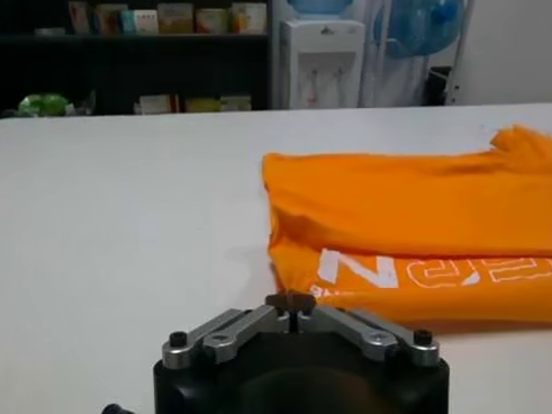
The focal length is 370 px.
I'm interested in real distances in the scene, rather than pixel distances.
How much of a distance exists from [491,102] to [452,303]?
2.18 meters

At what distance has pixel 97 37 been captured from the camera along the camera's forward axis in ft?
4.78

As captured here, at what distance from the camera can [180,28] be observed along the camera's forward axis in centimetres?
158.5

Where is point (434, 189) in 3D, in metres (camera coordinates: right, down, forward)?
(0.175, -0.019, 0.410)

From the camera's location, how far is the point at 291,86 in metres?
1.51

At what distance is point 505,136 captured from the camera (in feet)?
1.69

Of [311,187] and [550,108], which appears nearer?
[311,187]

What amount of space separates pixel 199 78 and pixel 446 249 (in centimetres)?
168.6

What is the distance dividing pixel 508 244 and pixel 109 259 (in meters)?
0.34

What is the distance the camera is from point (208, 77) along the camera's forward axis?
1780 millimetres

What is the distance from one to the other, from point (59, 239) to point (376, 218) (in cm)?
30.1

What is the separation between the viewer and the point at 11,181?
44.7 cm

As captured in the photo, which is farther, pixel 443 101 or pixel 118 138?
pixel 443 101

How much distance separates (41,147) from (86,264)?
331 millimetres

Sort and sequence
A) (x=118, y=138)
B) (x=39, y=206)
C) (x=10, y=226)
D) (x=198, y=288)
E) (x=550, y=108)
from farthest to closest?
1. (x=550, y=108)
2. (x=118, y=138)
3. (x=39, y=206)
4. (x=10, y=226)
5. (x=198, y=288)

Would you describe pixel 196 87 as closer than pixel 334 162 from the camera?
No

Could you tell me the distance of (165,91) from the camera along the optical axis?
1.79 meters

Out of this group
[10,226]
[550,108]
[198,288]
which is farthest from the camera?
[550,108]

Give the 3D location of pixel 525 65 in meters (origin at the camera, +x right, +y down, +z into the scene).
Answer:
(1.319, -0.744, 1.958)

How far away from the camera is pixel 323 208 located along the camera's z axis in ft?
1.22

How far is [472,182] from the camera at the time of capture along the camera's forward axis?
0.43 m

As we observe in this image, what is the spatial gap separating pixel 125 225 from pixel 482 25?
6.865 ft

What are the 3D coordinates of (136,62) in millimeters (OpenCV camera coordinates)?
(-651, -672, 1711)
